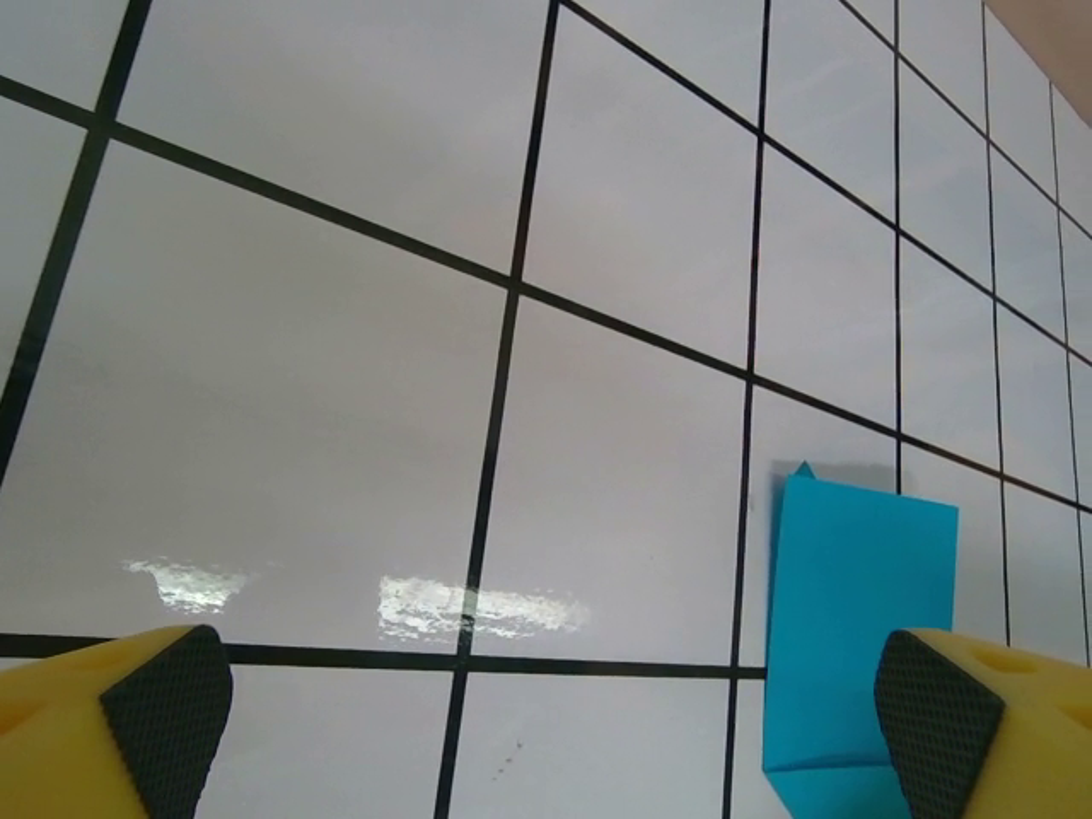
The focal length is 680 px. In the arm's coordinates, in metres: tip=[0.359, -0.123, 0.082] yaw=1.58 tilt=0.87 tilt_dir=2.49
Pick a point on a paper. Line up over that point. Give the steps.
Paper: pixel (853, 616)
Where the gripper would land: (360, 614)
Offset right in the image: about 0.191 m
Offset up in the image: about -0.012 m
Image right, in the arm's axes = (cos(yaw), sin(yaw)) = (cos(1.58), sin(1.58)) = (-0.009, 1.000)
Image up, in the arm's axes = (-sin(yaw), cos(yaw)) = (-1.000, -0.009)
Move = offset right * image right + offset up * image up = 0.191 * (-0.009, 1.000) + (-0.012) * (-1.000, -0.009) = (0.010, 0.191) m
New position = tip + move = (0.359, -0.123) + (0.010, 0.191) = (0.369, 0.068) m
Distance to move = sqrt(0.010^2 + 0.191^2) = 0.191 m
Already lined up (within 0.02 m)? 0.191 >= 0.02, so no
